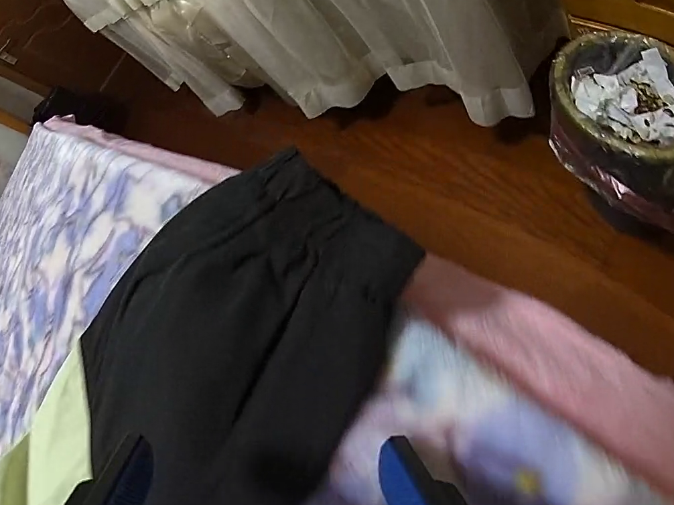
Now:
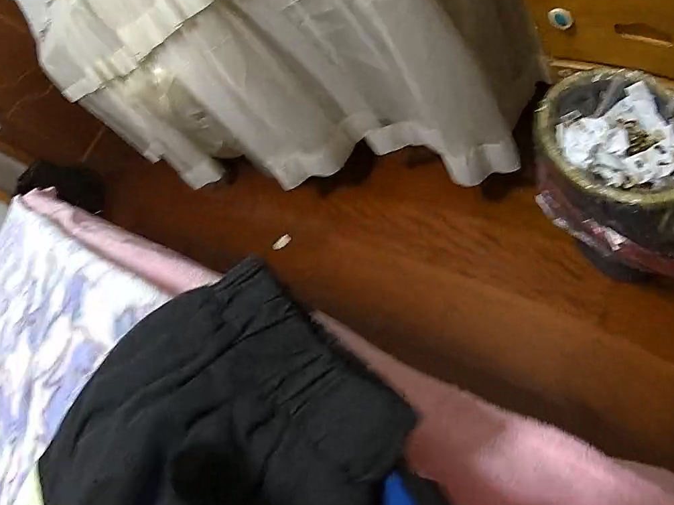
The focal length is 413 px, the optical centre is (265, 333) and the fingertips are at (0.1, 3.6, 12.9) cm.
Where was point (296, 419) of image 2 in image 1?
[324, 257]
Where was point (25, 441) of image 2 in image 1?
[61, 330]
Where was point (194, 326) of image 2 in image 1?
[239, 198]
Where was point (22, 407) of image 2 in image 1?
[59, 300]
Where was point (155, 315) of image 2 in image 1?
[202, 196]
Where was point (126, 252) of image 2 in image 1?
[165, 158]
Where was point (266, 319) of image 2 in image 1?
[300, 188]
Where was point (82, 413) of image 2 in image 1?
[134, 278]
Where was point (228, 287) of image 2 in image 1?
[269, 168]
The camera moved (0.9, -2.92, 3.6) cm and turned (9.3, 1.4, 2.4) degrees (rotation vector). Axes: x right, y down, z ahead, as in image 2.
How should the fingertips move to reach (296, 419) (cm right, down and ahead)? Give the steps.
Match in image 1: (324, 257)
Lens distortion: small
With the camera's turn undone = (324, 257) rotated by (-9.3, -1.4, -2.4) degrees = (311, 323)
Disparity in y = 323 - 419 = -96 px
Pixels from centre = 323 - 333 = -10 px
Depth = (focal length × move down - pixels from centre × move ahead) / disparity = (413 × (-2.92) - (-10) × 3.6) / (-96) = (-1205.96 - (-36)) / (-96) = -1169.96 / (-96) = 12.2 cm
Right of the camera = (x - centre x) × depth / focal length = (296 - 265) × 12.2 / 413 = 0.9 cm
Down from the camera = (y - centre y) × depth / focal length = (419 - 333) × 12.2 / 413 = 2.5 cm
From the fingertips = (right, down, depth) - fingertips = (0.9, 2.5, 12.2) - (0.1, 3.6, 12.9) = (0.8, -1.1, -0.7) cm
Between the fingers? maybe
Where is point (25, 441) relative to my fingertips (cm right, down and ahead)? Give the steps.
Match in image 1: (61, 330)
Lens distortion: too large to triangulate
Depth ≈ 28.1 cm
Right of the camera ≈ -19.3 cm
Down from the camera ≈ 8.7 cm
From the fingertips = (right, down, depth) - fingertips = (-19.3, 8.7, 28.1) - (0.1, 3.6, 12.9) = (-19.4, 5.1, 15.2) cm
Between the fingers? no
